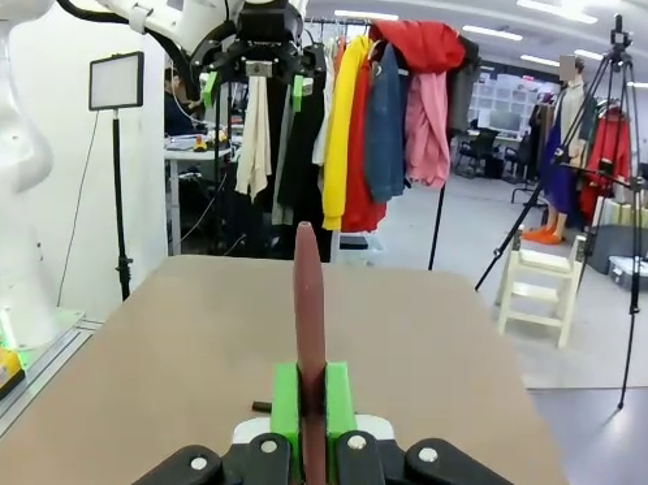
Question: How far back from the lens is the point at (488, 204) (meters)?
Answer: 5.613

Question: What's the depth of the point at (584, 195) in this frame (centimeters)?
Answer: 407.9

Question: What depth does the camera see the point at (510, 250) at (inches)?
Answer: 101.7

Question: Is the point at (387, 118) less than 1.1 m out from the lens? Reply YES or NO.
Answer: NO

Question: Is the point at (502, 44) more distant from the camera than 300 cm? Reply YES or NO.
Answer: YES

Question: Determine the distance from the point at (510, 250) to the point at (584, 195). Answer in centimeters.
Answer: 214.3

